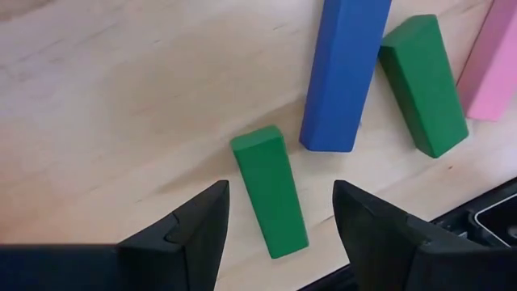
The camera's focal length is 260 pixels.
**In the gripper's frame, what is the left/right and up/down move toward the pink block seen at (487, 84), in m?**
right 0.111, up 0.040

**How much approach distance remains between the fingertips and the pink block seen at (487, 84), in m?**
0.045

**State the up/down offset of the green block seen at (412, 55) from the gripper's pointing line in the end effector's frame. [m]**
up 0.055

**does the tool need to go right to center on the green block seen at (412, 55)
Return a boolean.**
true

**Determine the axial distance between the fingertips and the green block seen at (412, 55). [m]**
0.034

